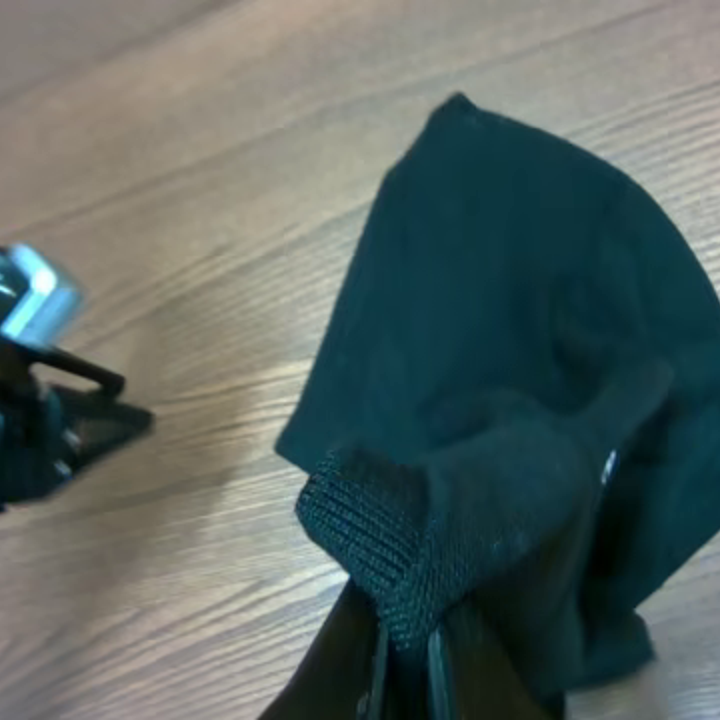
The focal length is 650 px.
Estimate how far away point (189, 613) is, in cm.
50.8
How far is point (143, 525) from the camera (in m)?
0.533
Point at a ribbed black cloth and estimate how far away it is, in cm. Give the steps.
Location: (529, 371)
Edges: (348, 274), (682, 561)
Size in the image = sqrt((682 - 348)^2 + (561 - 274)^2) = 440 px
Actual size ≈ 32.5 cm
Depth = focal length * actual size / size in the image = 650 * 32.5 / 440 = 48.0 cm
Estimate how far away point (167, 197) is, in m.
0.601
